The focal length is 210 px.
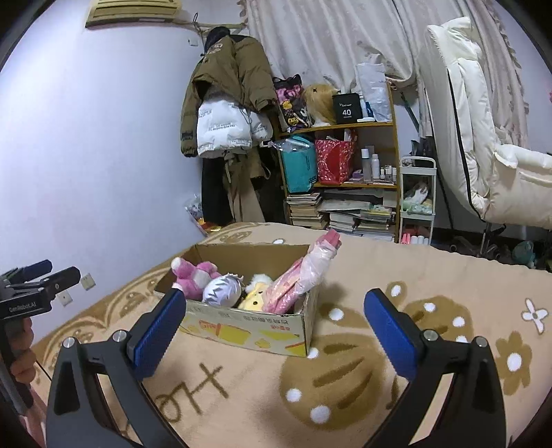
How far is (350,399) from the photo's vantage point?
19.7cm

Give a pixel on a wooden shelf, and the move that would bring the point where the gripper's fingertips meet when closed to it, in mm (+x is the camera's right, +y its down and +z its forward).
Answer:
(356, 185), offset (435, -266, 941)

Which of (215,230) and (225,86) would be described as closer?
(225,86)

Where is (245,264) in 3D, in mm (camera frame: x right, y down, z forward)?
(-56, 69, 399)

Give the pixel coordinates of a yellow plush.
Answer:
(253, 297)

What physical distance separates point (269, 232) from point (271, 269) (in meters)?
0.30

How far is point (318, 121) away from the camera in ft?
3.57

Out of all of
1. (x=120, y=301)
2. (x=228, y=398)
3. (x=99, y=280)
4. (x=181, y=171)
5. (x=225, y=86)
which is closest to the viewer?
(x=228, y=398)

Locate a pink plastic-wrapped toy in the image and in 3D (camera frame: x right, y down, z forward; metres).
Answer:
(304, 275), at (0.035, 0.057, 0.255)

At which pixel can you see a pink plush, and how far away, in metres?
(194, 275), 0.314 metres

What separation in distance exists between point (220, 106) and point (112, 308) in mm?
996

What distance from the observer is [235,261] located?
1.315 ft

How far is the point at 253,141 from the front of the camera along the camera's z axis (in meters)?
1.09

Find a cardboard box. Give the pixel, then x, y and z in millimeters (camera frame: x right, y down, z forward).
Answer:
(248, 327), at (-35, 130, 260)

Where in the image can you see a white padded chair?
[483, 145]

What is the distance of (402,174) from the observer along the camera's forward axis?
2.914 ft

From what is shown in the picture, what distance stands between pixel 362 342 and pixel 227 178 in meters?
1.17

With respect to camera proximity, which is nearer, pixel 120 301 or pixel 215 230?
pixel 120 301

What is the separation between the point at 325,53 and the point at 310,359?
1.47 m

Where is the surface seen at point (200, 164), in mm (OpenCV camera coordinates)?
(-543, -466, 1424)

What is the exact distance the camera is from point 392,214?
105.6 centimetres

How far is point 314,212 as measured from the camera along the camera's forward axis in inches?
49.38

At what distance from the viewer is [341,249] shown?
52.5 cm
